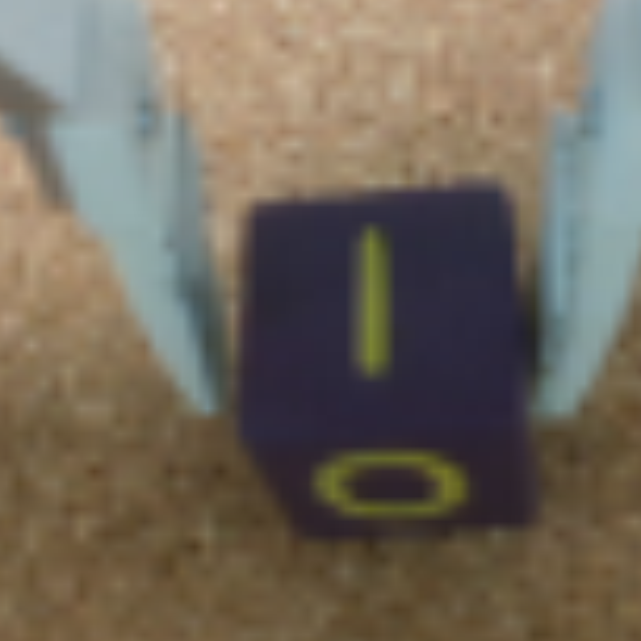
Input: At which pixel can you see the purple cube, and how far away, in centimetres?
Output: (383, 370), 16.3 cm
